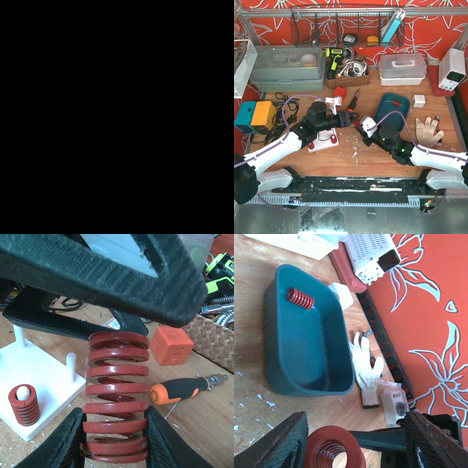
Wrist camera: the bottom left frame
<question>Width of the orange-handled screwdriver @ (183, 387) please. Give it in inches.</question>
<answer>My estimate is 1.3 inches.</answer>
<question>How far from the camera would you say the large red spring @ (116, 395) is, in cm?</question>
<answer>I'd say 7.8 centimetres.</answer>
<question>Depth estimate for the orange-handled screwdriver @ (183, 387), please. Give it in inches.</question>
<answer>12.3 inches or so.</answer>
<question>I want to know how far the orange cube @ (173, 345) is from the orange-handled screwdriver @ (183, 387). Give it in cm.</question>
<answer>The distance is about 8.4 centimetres.</answer>
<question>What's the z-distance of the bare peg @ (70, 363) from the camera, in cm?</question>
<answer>26.9 centimetres.</answer>
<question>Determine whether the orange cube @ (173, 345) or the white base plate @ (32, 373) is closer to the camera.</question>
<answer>The white base plate is closest.</answer>
